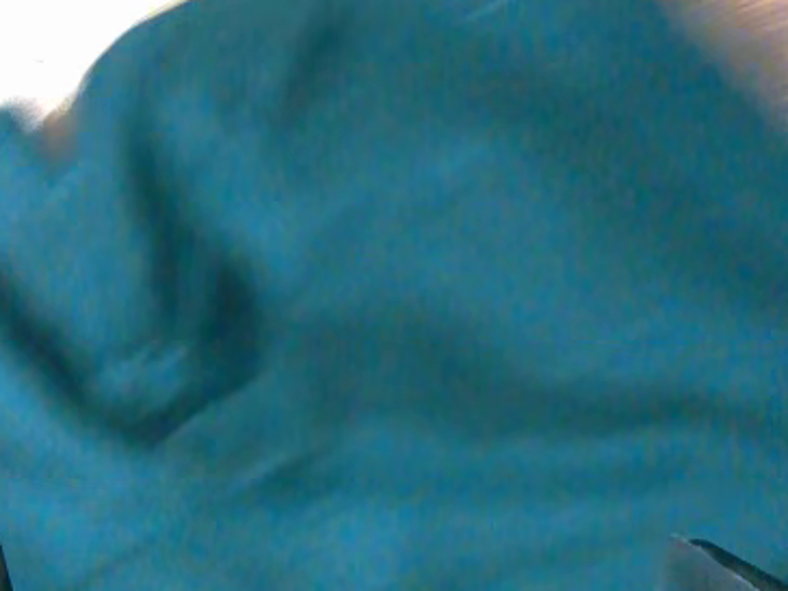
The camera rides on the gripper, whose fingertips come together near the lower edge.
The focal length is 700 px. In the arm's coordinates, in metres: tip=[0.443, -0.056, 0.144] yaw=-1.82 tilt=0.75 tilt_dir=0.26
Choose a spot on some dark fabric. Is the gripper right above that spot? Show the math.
Dark fabric: pixel (429, 321)
Spot straight below the gripper: (543, 507)
Offset right in the image ≈ -0.038 m
Offset up in the image ≈ 0.066 m
Image right, in the arm's axes = (cos(yaw), sin(yaw)) = (cos(-1.82), sin(-1.82)) = (-0.247, -0.969)
Image up, in the arm's axes = (-sin(yaw), cos(yaw)) = (0.969, -0.247)
Move = offset right × image right + offset up × image up = -0.038 × (-0.247, -0.969) + 0.066 × (0.969, -0.247) = (0.073, 0.021) m
Target = tip + move = (0.443, -0.056) + (0.073, 0.021) = (0.516, -0.035) m
Length of the move = √(0.073² + 0.021²) = 0.076 m
Lined up (within 0.02 m)? 0.076 ≥ 0.02, so no
